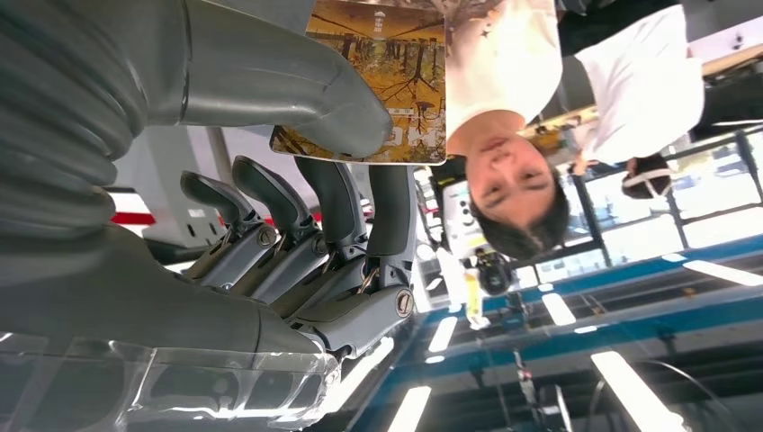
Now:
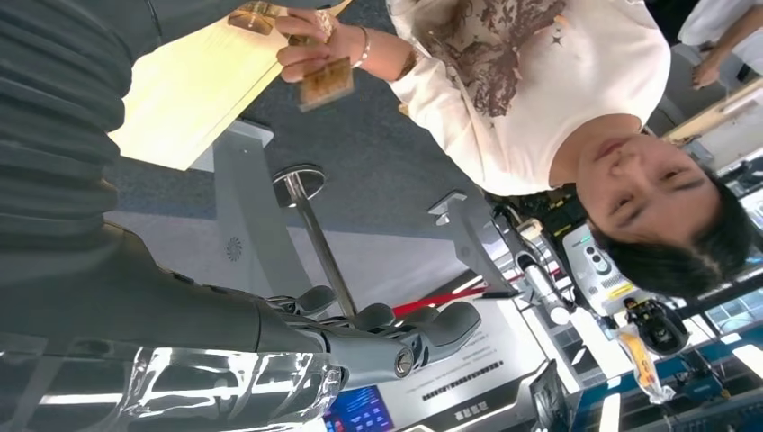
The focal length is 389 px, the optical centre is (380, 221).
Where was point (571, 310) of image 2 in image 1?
[434, 249]
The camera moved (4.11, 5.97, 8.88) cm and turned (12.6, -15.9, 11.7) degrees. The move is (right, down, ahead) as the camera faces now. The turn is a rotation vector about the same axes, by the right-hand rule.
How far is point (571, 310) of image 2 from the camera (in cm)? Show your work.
In image 1: (434, 249)
Lens distortion: small
Without the rotation = (434, 249) rotated by (-12.6, 15.9, -11.7) degrees = (571, 319)
Disparity in y = 319 - 310 = 9 px, too small to triangulate
Depth by eye ~ 188.4 cm
